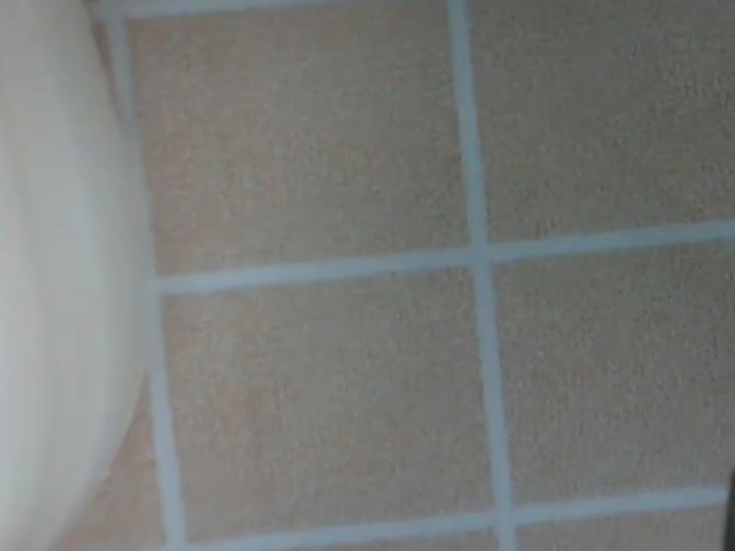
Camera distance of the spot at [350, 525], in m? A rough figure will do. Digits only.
0.20
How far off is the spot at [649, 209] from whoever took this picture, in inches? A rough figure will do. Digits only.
8
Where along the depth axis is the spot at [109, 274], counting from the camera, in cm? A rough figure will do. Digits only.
19
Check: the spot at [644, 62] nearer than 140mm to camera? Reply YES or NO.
NO.
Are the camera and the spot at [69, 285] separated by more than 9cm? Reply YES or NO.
YES.
